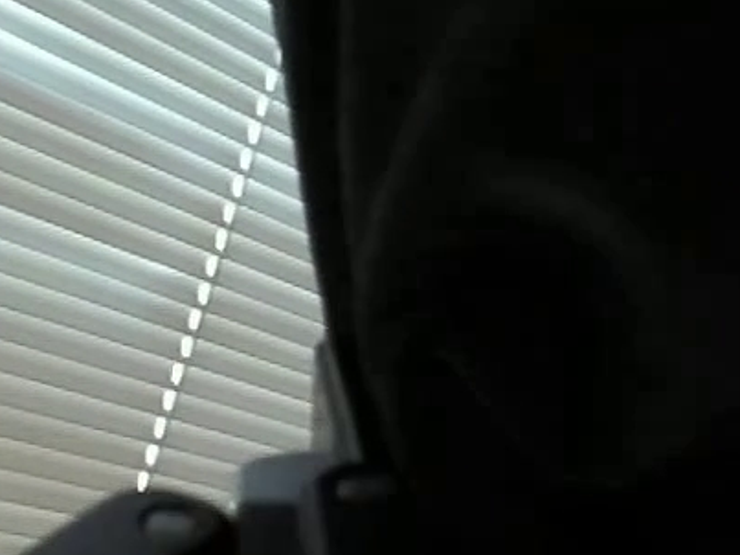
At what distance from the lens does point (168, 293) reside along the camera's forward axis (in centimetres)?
87.9

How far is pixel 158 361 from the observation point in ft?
2.901

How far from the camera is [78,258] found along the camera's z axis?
82.3cm

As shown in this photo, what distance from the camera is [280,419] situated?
0.977 metres

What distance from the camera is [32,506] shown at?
83.0 centimetres

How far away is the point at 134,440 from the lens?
88.3 cm

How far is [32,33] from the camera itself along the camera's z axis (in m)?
0.770

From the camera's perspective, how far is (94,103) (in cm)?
81.1
